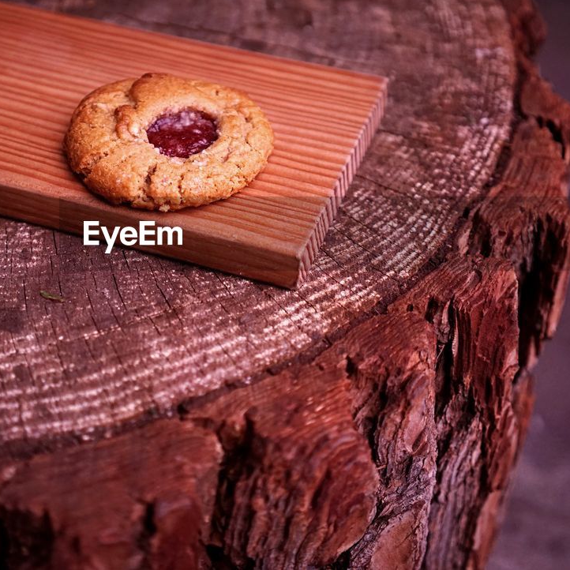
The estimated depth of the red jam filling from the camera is 20.4 inches.
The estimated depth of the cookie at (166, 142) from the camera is 20.2 inches.
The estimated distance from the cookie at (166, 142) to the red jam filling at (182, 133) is 0.3 inches.
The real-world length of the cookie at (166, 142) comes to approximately 2.9 inches.
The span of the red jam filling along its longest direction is 1.0 inches.
